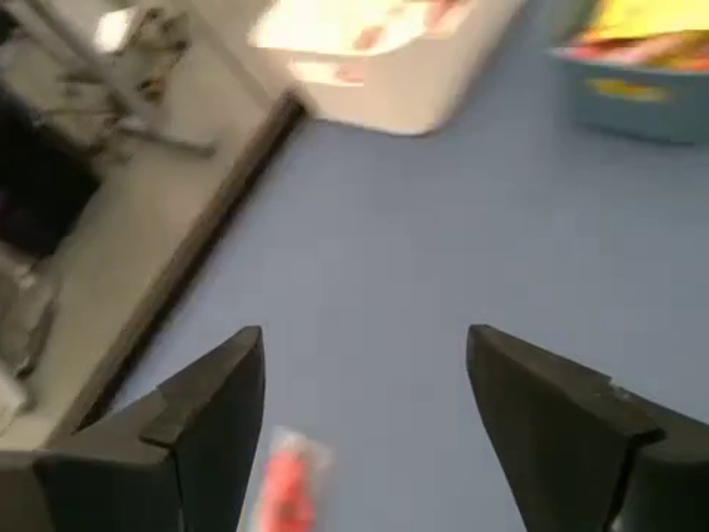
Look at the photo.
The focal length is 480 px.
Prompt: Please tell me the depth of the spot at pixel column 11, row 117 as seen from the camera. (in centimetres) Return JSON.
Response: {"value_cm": 178.8}

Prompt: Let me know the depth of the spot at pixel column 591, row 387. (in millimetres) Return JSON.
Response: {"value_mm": 76}

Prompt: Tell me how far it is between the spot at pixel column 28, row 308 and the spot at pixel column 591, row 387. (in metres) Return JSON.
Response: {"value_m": 2.264}

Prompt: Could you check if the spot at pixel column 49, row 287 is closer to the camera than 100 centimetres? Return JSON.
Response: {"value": false}

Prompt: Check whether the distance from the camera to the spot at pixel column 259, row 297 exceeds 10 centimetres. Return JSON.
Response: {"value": true}

